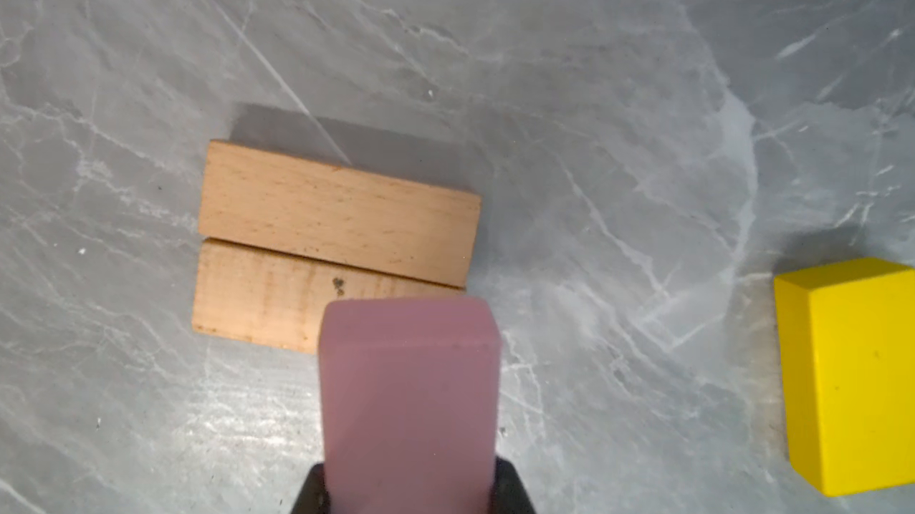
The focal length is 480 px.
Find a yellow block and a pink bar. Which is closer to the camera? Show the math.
Yellow block: at (846, 305), depth: about 13.3 cm
Pink bar: at (407, 353), depth: about 7.6 cm
Comparison: 7.6 < 13.3
Closer to the camera: pink bar
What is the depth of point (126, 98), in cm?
14.1
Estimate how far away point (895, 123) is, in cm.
14.1
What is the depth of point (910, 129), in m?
0.141
